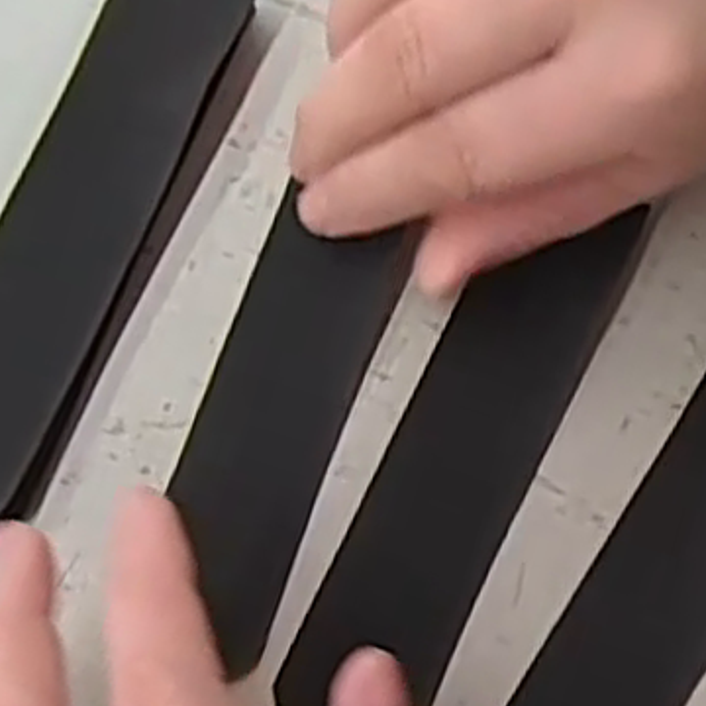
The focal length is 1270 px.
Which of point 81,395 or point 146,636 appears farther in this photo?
point 81,395

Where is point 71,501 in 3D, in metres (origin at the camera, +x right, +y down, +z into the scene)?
(-0.062, 0.033, 0.281)

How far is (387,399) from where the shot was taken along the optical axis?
28.6 cm

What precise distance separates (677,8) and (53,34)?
15.2cm

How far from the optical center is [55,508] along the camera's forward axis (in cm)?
28.0

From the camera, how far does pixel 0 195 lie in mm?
298

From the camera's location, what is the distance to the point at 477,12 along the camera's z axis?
0.787 feet

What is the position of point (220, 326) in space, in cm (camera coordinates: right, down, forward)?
(-3.0, -0.6, 29.3)

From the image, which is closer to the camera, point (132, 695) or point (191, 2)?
point (132, 695)

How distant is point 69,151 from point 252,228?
47mm

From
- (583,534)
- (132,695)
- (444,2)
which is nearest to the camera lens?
(132,695)

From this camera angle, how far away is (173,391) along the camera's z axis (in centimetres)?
28.8

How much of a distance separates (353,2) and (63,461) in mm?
117

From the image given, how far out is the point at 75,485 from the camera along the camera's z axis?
0.28 meters

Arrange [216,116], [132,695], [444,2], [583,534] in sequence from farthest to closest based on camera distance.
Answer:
[216,116]
[583,534]
[444,2]
[132,695]

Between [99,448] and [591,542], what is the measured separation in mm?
111

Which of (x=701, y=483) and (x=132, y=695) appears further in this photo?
(x=701, y=483)

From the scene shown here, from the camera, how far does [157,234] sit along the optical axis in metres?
0.30

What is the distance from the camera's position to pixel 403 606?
31.8 cm

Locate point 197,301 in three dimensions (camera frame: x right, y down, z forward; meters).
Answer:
(-0.036, -0.012, 0.294)

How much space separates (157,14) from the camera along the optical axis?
311 mm

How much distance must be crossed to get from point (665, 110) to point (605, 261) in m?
0.06
